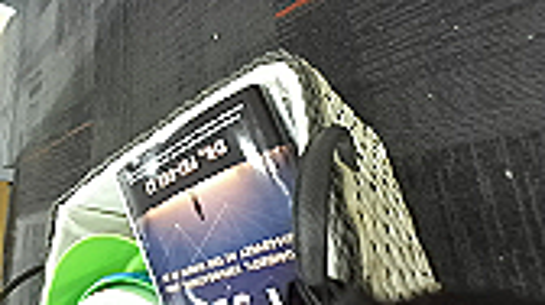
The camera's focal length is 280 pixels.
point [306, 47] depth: 40 centimeters
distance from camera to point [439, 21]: 30 centimeters
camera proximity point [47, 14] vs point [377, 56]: point [377, 56]
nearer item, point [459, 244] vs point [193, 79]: point [459, 244]
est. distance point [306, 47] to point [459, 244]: 30 centimeters
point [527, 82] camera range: 25 centimeters
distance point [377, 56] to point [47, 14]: 143 centimeters
